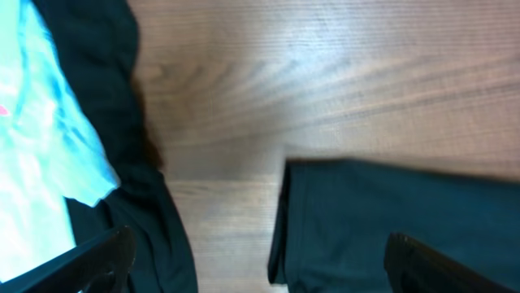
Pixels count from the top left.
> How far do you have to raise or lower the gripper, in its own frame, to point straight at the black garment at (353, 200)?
114 mm down
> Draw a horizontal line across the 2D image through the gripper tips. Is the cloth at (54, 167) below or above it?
above
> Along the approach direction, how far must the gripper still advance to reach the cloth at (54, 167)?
139 mm
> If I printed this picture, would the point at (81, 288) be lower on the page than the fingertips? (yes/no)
yes
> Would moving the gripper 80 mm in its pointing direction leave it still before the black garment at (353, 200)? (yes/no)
yes
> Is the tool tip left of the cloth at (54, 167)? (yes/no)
no
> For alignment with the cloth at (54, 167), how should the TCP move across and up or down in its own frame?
191 mm to the left and 51 mm down
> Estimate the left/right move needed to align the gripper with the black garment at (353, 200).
105 mm to the right
